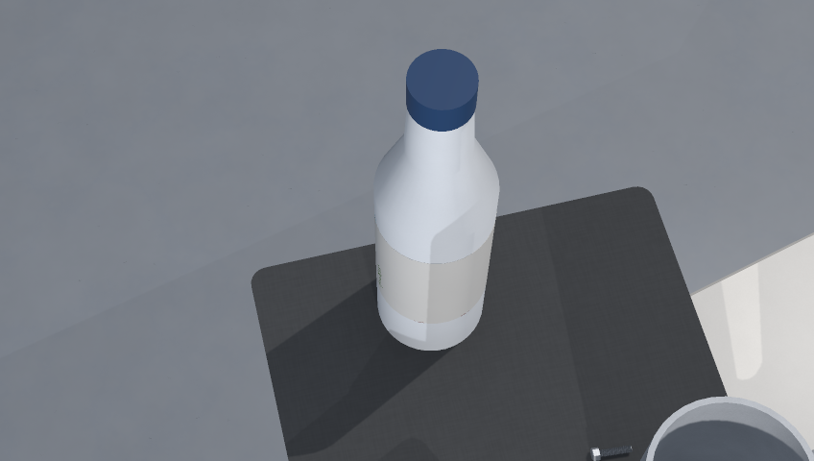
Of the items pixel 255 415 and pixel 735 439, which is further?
pixel 255 415

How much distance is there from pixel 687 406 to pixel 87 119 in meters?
1.041

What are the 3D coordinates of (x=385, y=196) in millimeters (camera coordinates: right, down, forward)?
(-10, -16, 615)

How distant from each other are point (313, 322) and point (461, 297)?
105 millimetres

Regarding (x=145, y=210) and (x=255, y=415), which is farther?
(x=145, y=210)

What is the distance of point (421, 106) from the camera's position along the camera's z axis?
541mm

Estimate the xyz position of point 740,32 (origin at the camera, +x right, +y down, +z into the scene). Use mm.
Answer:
(395, -235, 1566)

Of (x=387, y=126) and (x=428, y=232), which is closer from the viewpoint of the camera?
(x=428, y=232)

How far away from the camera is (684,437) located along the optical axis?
65.9 cm

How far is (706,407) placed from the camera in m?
0.619

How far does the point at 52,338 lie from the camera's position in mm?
1388

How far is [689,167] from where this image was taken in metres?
1.484

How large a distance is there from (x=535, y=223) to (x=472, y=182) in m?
0.183

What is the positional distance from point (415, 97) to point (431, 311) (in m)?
0.176

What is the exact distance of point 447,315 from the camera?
69.6cm

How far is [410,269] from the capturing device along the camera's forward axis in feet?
2.124

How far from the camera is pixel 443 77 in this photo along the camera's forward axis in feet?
1.791
